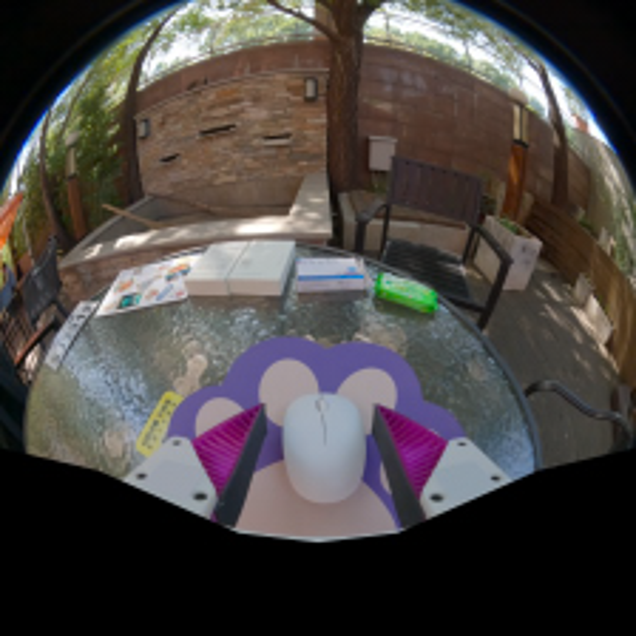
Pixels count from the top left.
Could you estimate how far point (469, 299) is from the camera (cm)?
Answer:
83.0
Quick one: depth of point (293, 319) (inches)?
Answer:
12.3
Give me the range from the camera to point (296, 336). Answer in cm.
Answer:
29.1
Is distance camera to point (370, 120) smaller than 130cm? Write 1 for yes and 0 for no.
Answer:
0
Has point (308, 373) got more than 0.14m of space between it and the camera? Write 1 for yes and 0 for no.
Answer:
1
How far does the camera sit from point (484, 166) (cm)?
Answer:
237.3
